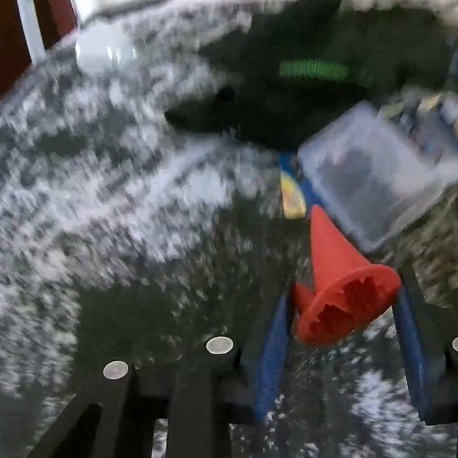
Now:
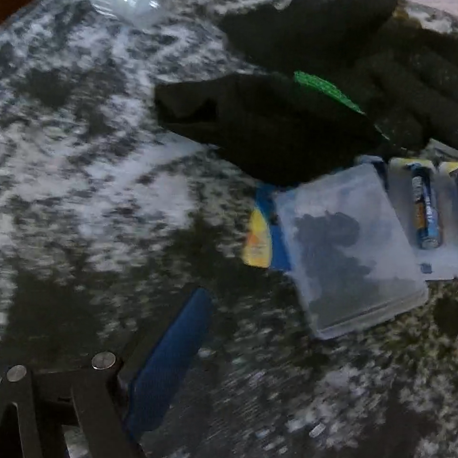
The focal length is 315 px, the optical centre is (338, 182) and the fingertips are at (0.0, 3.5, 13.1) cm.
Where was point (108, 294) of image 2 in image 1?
[171, 277]
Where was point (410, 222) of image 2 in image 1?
[410, 143]
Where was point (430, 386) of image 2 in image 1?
out of view
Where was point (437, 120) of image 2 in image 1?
[406, 67]
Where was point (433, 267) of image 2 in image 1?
[440, 176]
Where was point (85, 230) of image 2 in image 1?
[136, 235]
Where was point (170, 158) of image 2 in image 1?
[195, 158]
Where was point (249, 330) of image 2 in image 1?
[305, 265]
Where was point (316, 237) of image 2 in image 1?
[339, 174]
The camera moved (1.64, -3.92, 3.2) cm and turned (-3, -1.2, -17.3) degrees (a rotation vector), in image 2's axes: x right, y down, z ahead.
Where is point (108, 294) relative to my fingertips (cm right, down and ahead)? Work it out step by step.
Match in image 1: (171, 277)
Lens distortion: too large to triangulate
Estimated depth ≈ 11.6 cm
Right of the camera ≈ -11.2 cm
Down from the camera ≈ 5.5 cm
From the fingertips = (right, down, depth) - fingertips = (-11.2, 5.5, 11.6) - (0.0, 3.5, 13.1) = (-11.2, 2.0, -1.5) cm
Between the fingers? no
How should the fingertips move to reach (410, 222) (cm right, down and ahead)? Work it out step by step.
Match in image 1: (410, 143)
Lens distortion: small
Corrected for the turn = (410, 143) rotated by (3, 1.2, 17.3) degrees = (428, 151)
Shift in y = 151 - 222 = -71 px
Pixels from centre = 151 - 182 = -31 px
Depth = (focal length · move down - pixels from centre · move ahead) / shift = (315 · (-3.92) - (-31) · 3.2) / (-71) = (-1234.8 - (-99.2)) / (-71) = -1135.6 / (-71) = 16.0 cm
Right of the camera = (x - centre x) · depth / focal length = (410 - 338) · 16.0 / 315 = 3.7 cm
Down from the camera = (y - centre y) · depth / focal length = (222 - 182) · 16.0 / 315 = 2.0 cm
From the fingertips = (right, down, depth) - fingertips = (3.7, 2.0, 16.0) - (0.0, 3.5, 13.1) = (3.7, -1.5, 2.9) cm
Between the fingers? no
